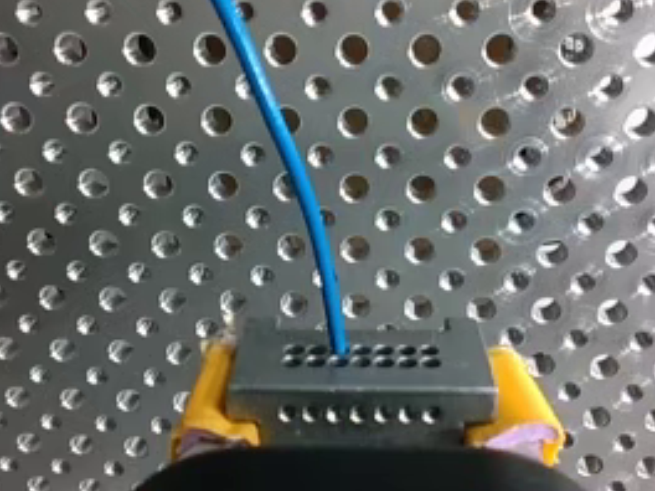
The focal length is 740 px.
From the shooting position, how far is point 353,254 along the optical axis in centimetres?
23.6

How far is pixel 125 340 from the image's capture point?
25.4 centimetres

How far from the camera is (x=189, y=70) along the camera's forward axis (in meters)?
0.215

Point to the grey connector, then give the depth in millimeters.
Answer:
[358,373], 115 millimeters

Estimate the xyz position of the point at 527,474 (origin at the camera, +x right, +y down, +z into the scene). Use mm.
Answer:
(22, 25, 82)

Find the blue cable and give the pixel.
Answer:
(284, 150)

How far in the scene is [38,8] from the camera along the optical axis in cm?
21.5

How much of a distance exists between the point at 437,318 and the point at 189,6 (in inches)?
4.70

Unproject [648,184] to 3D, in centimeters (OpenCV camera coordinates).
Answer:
(9.3, -1.8, 21.4)

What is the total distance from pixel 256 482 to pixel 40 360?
20.4 cm

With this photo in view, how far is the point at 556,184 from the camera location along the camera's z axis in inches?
8.78

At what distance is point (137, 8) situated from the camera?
209mm

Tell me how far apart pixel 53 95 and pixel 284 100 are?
6.8 centimetres

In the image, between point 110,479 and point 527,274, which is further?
point 110,479

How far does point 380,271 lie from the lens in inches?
9.21

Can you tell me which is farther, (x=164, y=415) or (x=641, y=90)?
(x=164, y=415)

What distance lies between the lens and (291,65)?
21.1cm

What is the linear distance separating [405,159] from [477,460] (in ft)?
0.475

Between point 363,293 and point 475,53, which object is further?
point 363,293
